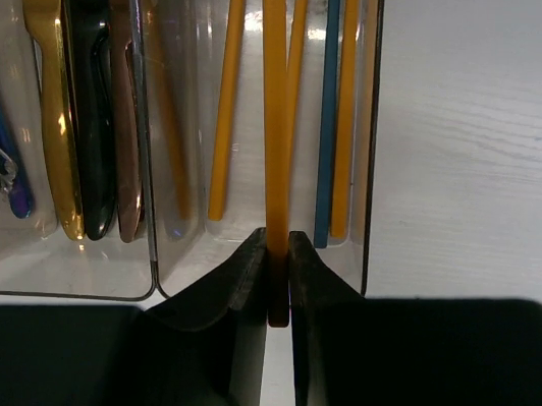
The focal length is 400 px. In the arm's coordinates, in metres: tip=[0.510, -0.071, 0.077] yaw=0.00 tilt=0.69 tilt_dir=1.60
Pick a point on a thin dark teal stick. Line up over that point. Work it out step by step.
Thin dark teal stick: at (330, 79)
Where the gripper would land: (280, 238)
Offset right in the picture: about 0.020 m
Offset up in the picture: about 0.061 m
Picture right, in the arm's axes = (cos(yaw), sin(yaw)) = (cos(0.00), sin(0.00)) = (1.000, 0.000)
Picture up, in the arm's axes = (-sin(yaw), cos(yaw)) = (0.000, 1.000)
Move = offset right * picture right + offset up * picture up = 0.020 * (1.000, 0.000) + 0.061 * (0.000, 1.000) = (0.020, 0.061) m
New position = tip + move = (0.510, -0.071) + (0.020, 0.061) = (0.530, -0.010) m
Length of the move = sqrt(0.020^2 + 0.061^2) = 0.064 m
Lined up already (within 0.02 m)? 0.064 >= 0.02, so no
